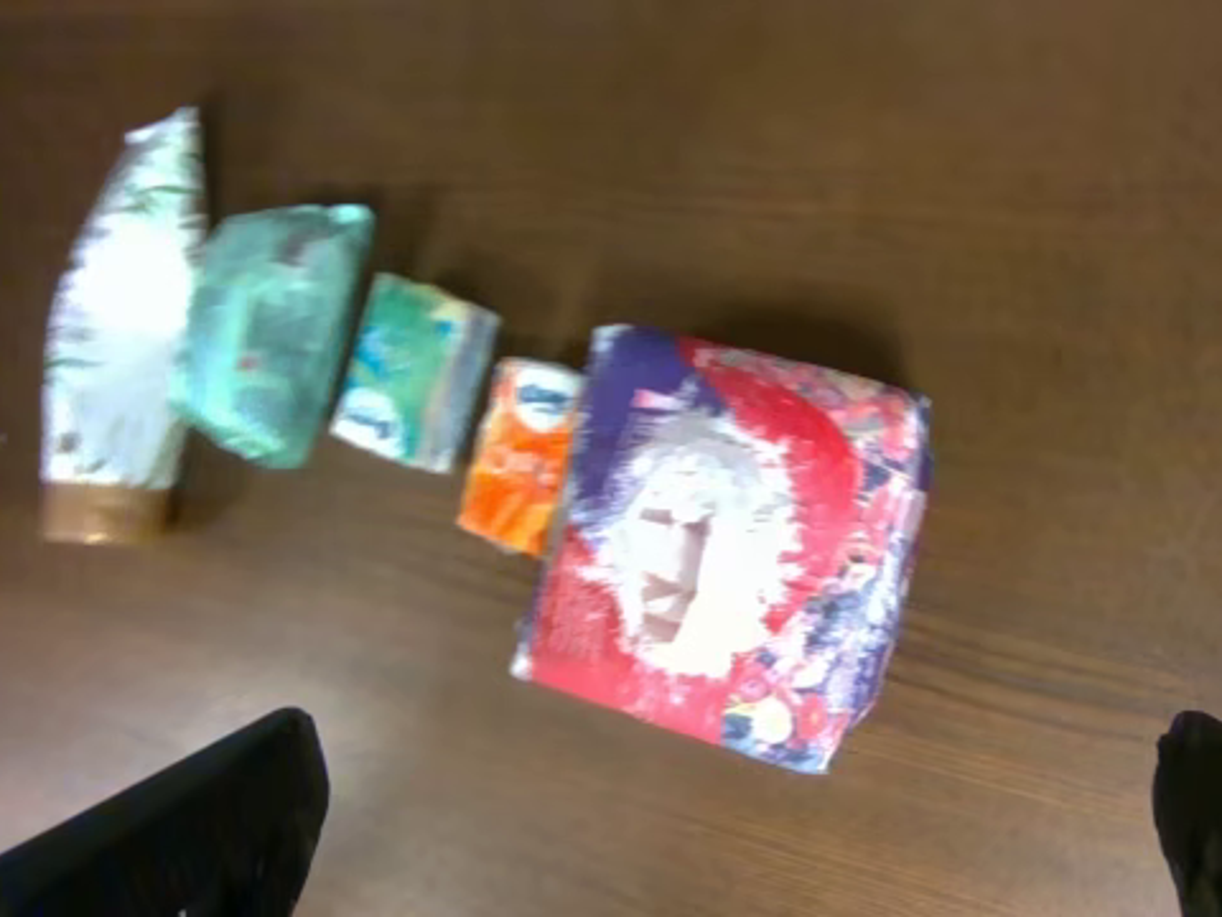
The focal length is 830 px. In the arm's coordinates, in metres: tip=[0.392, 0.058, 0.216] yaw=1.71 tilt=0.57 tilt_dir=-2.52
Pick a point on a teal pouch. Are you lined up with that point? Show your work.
Teal pouch: at (253, 385)
Spot straight below the gripper: (888, 605)
Gap right in the image ≈ -0.269 m
Gap up in the image ≈ 0.081 m
Image right, in the arm's axes = (cos(yaw), sin(yaw)) = (cos(1.71), sin(1.71)) = (-0.139, 0.990)
Image up, in the arm's axes = (-sin(yaw), cos(yaw)) = (-0.990, -0.139)
Move = gap right × image right + gap up × image up = -0.269 × (-0.139, 0.990) + 0.081 × (-0.990, -0.139) = (-0.043, -0.278) m
New position = tip + move = (0.392, 0.058) + (-0.043, -0.278) = (0.349, -0.220) m
Length of the move = √((-0.043)² + (-0.278)²) = 0.281 m
Lined up (within 0.02 m)? 0.281 ≥ 0.02, so no
